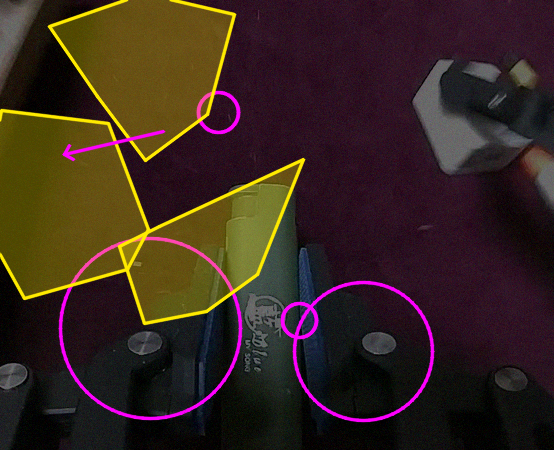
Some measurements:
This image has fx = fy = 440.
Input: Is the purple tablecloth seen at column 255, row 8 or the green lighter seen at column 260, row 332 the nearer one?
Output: The green lighter is closer to the camera.
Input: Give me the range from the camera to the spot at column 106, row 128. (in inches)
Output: The camera is 6.3 in from the spot at column 106, row 128.
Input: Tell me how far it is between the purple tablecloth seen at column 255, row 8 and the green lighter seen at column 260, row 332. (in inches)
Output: They're about 6.8 in apart.
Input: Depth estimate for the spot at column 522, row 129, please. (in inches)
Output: 4.6 in, roughly.
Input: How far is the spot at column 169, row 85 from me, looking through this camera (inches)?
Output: Depth: 6.9 in.
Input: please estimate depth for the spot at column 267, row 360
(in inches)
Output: Roughly 4.1 in.
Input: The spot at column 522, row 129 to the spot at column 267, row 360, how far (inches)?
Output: approx 3.8 in
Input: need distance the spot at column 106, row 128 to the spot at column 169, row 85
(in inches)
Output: roughly 1.3 in
